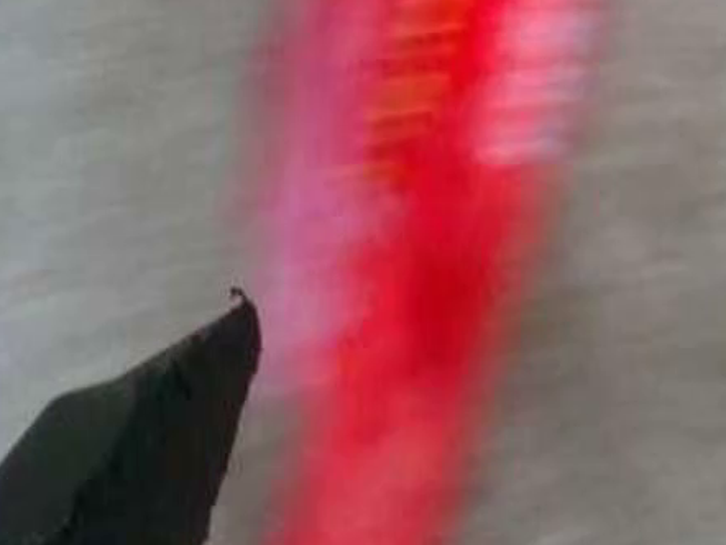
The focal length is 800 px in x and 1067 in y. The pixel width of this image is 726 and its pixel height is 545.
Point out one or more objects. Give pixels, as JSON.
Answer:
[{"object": "wrapper", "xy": [422, 286]}]

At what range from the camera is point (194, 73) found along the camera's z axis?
233 mm

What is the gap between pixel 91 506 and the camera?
0.087 m

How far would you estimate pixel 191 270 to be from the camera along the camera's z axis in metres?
0.230

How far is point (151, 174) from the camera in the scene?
0.234 m

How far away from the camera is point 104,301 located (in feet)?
0.761

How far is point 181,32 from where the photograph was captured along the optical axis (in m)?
0.235

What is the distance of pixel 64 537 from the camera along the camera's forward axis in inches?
3.25
